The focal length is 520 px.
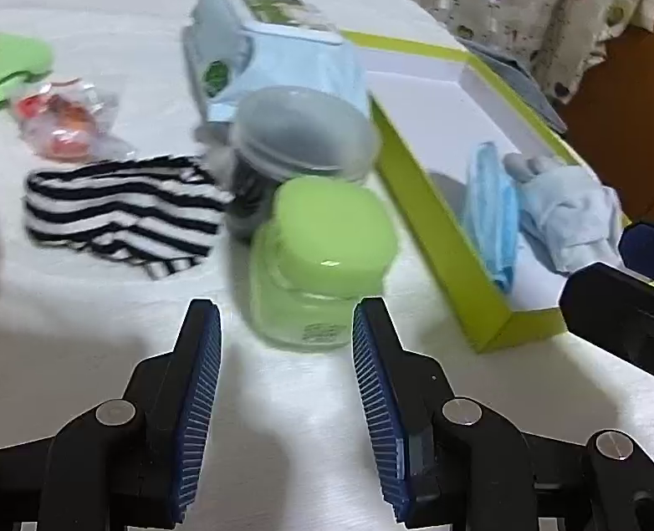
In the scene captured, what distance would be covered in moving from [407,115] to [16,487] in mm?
368

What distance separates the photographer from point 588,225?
0.914 ft

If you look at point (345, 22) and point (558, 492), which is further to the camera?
point (345, 22)

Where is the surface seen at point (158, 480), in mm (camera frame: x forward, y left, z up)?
(72, 25, -34)

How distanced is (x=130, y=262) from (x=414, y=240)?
0.505 ft

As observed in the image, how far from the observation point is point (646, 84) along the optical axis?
912 mm

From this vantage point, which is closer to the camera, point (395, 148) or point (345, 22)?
point (395, 148)

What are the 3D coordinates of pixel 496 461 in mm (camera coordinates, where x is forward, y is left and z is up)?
(71, -26, -30)

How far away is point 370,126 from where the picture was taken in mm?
244

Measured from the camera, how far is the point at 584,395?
0.800 feet

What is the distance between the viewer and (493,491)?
66 millimetres

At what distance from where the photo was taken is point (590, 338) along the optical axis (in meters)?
0.114

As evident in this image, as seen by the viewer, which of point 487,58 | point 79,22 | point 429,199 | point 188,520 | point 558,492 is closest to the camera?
point 558,492

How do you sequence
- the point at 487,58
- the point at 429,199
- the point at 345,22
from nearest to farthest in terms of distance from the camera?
the point at 429,199 → the point at 345,22 → the point at 487,58

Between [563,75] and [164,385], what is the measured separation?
1.161m

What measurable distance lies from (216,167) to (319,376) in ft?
0.444

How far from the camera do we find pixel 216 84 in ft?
0.943

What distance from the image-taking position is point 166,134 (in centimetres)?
28.7

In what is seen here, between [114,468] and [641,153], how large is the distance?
117.1cm

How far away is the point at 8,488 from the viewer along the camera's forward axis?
0.065 meters

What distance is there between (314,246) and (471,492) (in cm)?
12.3

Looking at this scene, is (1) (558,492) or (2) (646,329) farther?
(2) (646,329)

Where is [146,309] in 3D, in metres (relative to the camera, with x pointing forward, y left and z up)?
(0.208, 0.075, -0.020)
